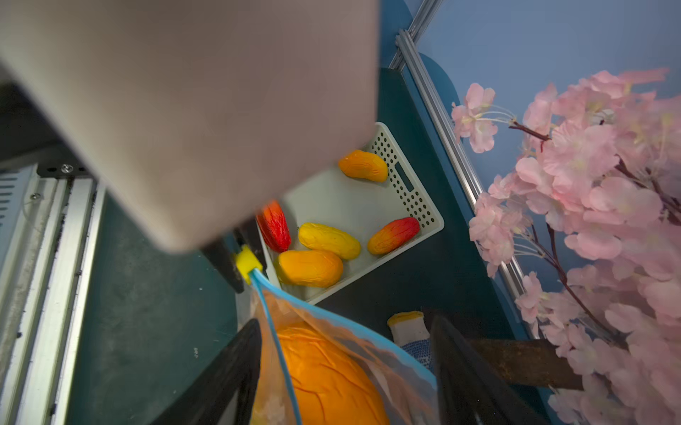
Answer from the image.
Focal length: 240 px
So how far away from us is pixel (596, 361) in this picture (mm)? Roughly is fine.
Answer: Depth: 223 millimeters.
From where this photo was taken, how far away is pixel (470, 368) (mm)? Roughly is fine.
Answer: Close to 71 millimeters.
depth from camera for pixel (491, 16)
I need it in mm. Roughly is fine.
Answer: Estimated at 525 millimeters.
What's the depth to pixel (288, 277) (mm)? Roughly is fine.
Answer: Looks like 381 millimeters.
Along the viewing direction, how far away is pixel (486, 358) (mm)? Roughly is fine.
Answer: It's 372 millimeters away.
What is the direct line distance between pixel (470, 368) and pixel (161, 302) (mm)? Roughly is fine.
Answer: Estimated: 423 millimeters.
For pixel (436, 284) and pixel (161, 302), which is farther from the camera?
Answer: It's pixel (436, 284).
